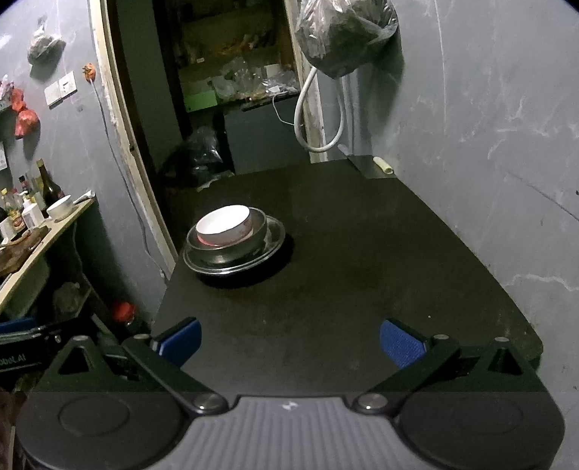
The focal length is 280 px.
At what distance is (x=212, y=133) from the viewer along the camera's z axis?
198.1 centimetres

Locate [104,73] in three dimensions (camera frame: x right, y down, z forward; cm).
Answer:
(-70.7, -63.6, 76.5)

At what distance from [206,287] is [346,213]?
0.942ft

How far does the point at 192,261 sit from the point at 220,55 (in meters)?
2.07

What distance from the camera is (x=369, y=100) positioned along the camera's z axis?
0.70 meters

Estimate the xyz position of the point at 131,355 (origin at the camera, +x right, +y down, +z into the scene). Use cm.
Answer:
(-4.9, 3.6, 7.0)

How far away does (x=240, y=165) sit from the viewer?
142.0 cm

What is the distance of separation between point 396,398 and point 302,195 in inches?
22.81

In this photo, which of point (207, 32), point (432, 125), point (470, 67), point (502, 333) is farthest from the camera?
point (207, 32)

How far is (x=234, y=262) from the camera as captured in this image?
1.285 feet

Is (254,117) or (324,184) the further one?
(254,117)

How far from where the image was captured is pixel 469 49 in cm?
26.0

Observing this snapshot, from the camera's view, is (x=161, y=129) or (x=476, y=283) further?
(x=161, y=129)

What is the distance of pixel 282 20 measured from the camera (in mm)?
1655

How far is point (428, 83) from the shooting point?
39.7 cm

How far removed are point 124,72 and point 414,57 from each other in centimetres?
107.3

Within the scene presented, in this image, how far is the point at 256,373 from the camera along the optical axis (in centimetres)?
26.8

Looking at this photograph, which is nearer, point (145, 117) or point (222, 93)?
point (145, 117)

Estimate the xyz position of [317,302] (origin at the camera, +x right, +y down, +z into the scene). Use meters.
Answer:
(0.035, 0.084, 0.344)

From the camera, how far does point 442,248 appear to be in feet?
1.28

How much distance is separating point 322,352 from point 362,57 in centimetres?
59.3

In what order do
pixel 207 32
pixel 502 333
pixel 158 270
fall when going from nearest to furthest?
pixel 502 333, pixel 158 270, pixel 207 32

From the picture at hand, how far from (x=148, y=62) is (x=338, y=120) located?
65.23 inches
